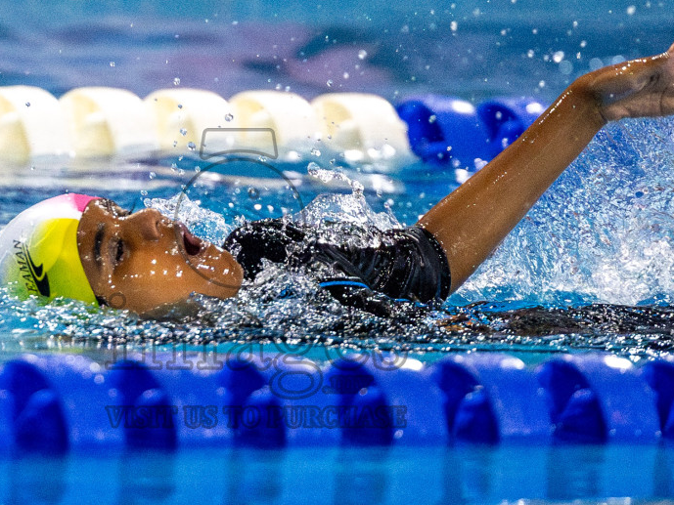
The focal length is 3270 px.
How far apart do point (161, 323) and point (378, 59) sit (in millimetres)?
8141

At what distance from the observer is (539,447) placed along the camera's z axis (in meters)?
5.28

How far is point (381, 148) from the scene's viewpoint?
10.4 metres

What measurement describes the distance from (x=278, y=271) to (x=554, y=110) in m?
0.64

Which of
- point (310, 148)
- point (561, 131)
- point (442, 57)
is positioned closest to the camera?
point (561, 131)

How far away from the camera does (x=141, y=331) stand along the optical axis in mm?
5629

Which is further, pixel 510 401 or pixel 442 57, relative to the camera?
pixel 442 57

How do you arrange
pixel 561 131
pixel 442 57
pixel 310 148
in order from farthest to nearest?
1. pixel 442 57
2. pixel 310 148
3. pixel 561 131

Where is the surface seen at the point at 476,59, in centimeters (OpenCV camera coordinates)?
(59, -82, 1391)

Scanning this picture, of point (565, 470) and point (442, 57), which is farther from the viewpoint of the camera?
point (442, 57)

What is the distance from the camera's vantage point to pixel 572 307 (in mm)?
6290

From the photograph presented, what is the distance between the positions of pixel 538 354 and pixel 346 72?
7.09 m

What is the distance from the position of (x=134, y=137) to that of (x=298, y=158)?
1.74 feet

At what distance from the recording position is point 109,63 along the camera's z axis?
42.2 feet

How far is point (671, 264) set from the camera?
6.78 metres

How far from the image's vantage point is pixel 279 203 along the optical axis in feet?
29.9

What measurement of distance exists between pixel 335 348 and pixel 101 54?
306 inches

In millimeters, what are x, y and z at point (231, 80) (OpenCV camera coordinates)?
(-402, -655, 12445)

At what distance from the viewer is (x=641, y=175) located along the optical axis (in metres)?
6.89

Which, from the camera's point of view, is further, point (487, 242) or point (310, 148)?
point (310, 148)

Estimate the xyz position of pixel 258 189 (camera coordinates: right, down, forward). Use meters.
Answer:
(-0.22, -0.18, 9.37)

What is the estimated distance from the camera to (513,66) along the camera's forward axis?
13591 millimetres

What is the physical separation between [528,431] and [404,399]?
207mm
